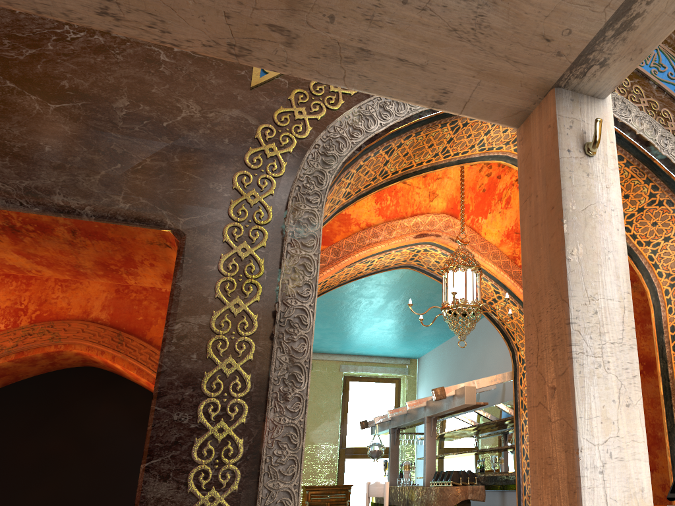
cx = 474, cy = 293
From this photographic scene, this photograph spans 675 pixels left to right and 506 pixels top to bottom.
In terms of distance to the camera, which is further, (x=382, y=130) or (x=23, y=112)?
(x=382, y=130)

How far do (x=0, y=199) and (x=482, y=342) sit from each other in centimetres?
897

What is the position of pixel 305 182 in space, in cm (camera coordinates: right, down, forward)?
(-105, -69, 347)

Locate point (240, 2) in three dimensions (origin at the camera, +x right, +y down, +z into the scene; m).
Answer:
(-0.59, -0.72, 1.38)

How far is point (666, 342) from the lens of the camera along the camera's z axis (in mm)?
5653

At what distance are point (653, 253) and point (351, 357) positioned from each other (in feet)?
33.4

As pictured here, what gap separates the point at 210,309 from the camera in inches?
124

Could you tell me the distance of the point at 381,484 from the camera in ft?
27.0

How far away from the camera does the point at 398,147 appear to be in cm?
435

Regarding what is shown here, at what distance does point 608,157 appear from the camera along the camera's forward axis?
1.71m

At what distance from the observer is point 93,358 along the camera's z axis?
18.8 ft

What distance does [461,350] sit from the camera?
40.4ft

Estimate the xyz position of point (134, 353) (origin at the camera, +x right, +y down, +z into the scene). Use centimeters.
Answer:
(-344, 61, 571)

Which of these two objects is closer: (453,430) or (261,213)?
(261,213)

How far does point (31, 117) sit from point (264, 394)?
6.53 ft

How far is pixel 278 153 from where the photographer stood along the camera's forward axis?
3559mm

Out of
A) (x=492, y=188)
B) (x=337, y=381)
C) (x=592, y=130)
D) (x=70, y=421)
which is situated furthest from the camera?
(x=337, y=381)

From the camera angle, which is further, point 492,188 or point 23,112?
point 492,188

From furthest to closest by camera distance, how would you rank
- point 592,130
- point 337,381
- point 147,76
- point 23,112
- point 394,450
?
point 337,381
point 394,450
point 147,76
point 23,112
point 592,130

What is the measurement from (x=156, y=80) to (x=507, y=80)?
9.01 feet

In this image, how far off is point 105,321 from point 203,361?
351 centimetres

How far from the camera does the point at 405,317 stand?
11.2 m

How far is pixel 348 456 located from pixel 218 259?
11.5m
